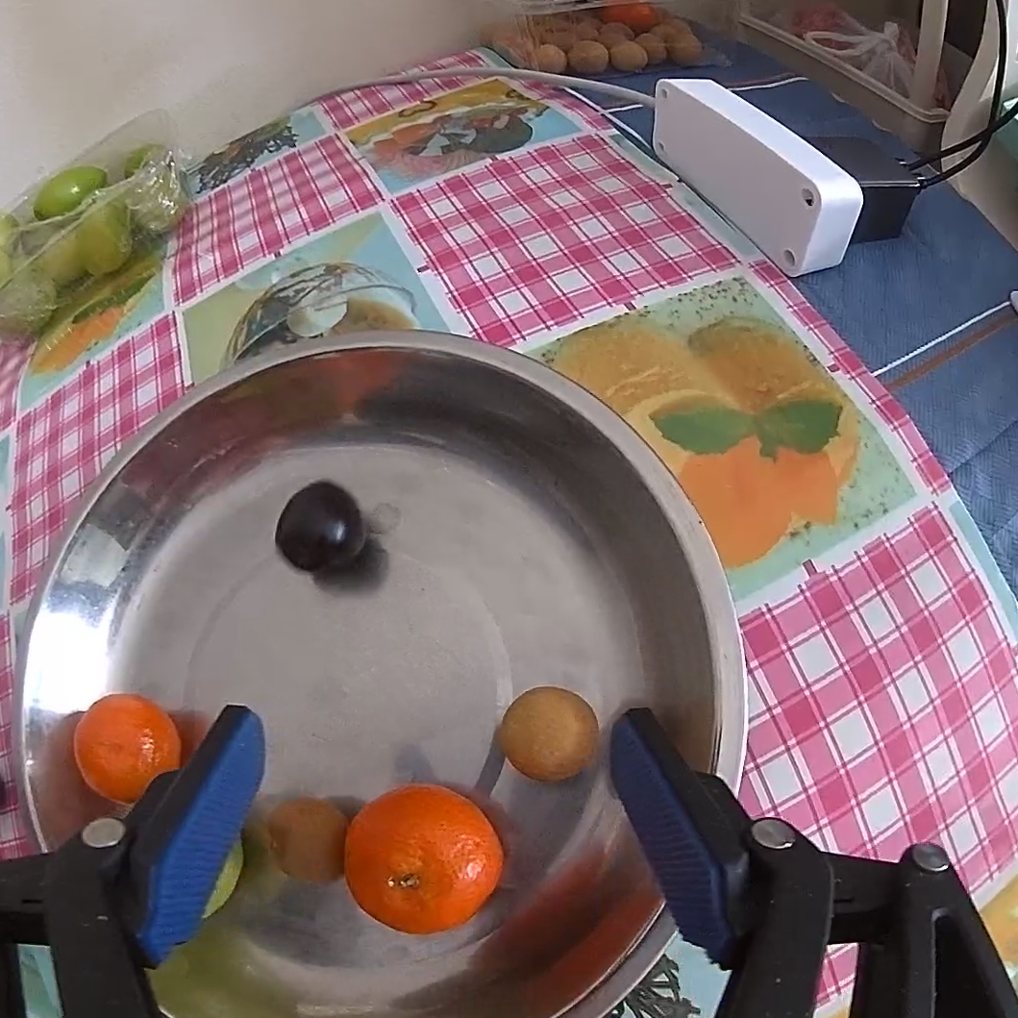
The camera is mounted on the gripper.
**Question:** The white box at [758, 172] stays where it is. Does the steel bowl at [691, 552] need to move up or down in the image to get there?
**Answer:** Up

**Question:** Which horizontal direction should the dark plum be moved so that it is in the centre of the image, not off to one side?
**Answer:** Right

**Question:** Which direction, right or left, gets the dark plum over to the white box at [758, 172]?
**Answer:** Right

